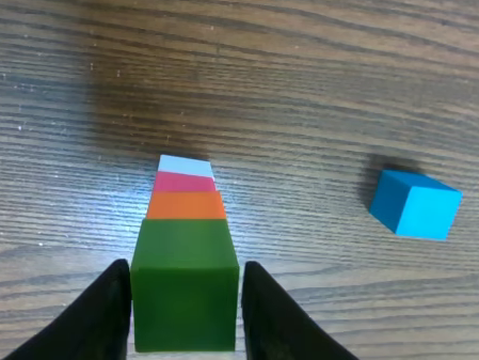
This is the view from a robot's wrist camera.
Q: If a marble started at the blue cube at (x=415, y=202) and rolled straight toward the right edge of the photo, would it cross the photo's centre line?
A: No.
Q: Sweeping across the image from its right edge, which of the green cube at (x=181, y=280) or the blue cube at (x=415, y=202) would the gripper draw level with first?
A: The blue cube.
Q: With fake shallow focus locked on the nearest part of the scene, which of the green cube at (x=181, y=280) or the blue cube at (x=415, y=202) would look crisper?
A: The green cube.
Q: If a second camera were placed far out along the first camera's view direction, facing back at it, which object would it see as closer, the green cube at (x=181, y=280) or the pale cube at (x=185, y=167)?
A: The pale cube.
